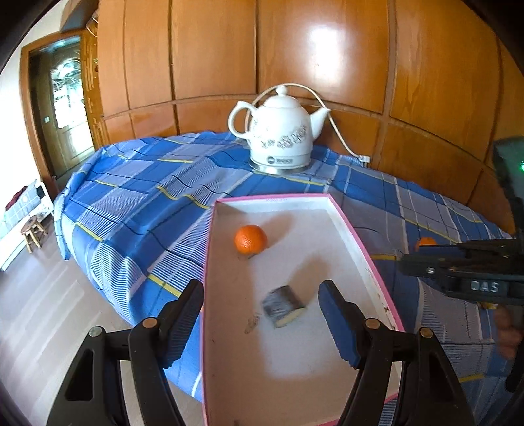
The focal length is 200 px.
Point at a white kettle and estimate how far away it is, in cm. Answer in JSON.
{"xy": [280, 139], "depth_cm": 38.6}
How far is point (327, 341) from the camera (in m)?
0.169
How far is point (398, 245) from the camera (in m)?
0.275
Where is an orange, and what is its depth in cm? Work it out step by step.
Location: (251, 239)
Endpoints: (234, 246), (265, 234)
Apparent span = sqrt((265 - 234)**2 + (246 - 234)**2) = 33 px
Physical span ~ 4.0 cm
Depth = focal length * physical span / apparent span = 200 * 4.0 / 33 = 24.2 cm
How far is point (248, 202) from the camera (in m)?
0.312
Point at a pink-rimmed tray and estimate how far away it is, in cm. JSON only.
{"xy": [353, 236], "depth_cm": 24.5}
